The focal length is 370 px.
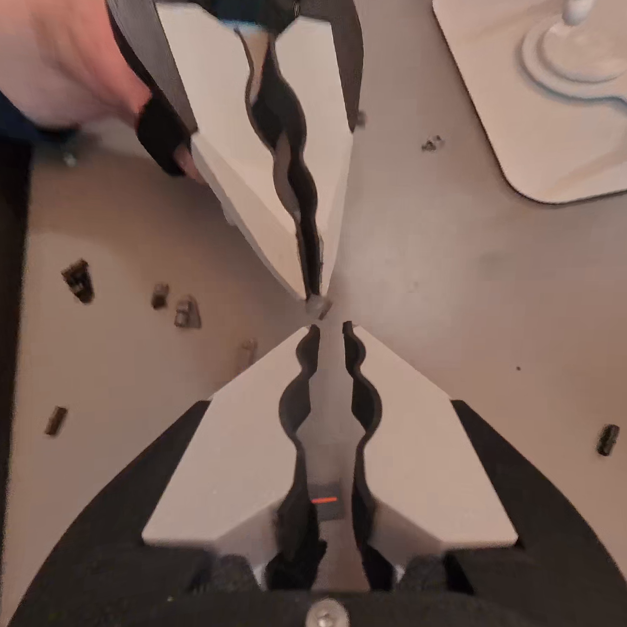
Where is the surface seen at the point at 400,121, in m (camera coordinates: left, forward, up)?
(-0.064, 0.287, 0.133)

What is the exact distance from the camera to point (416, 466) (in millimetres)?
72

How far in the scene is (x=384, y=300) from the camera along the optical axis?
0.227 meters

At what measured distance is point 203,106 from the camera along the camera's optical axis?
0.138 meters

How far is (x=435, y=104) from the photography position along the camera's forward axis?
290mm

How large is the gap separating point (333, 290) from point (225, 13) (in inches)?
5.14

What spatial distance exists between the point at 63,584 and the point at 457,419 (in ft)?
0.262

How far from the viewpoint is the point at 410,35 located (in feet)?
1.066

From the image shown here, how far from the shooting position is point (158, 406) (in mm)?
213

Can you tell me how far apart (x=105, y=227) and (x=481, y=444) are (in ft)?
0.914

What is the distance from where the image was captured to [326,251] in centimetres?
14.7

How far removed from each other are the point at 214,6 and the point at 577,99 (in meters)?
0.250

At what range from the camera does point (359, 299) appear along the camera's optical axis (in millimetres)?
229

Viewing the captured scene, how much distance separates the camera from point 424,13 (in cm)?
33.4

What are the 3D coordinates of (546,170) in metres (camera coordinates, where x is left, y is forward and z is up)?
(-0.153, 0.250, 0.089)

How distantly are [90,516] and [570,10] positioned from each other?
362 millimetres

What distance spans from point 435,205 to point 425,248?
0.033 metres

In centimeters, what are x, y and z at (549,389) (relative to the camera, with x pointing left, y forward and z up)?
(-12.8, 19.1, -4.3)
